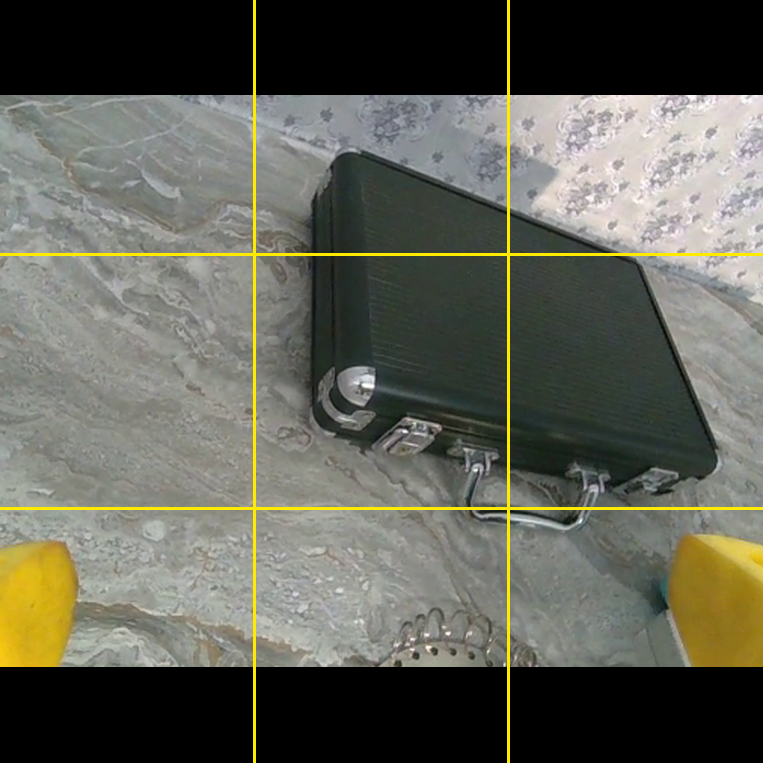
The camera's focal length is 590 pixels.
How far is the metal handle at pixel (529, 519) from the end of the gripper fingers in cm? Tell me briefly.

The Euclidean distance from the gripper fingertips to the metal handle at pixel (529, 519) is 31.5cm.

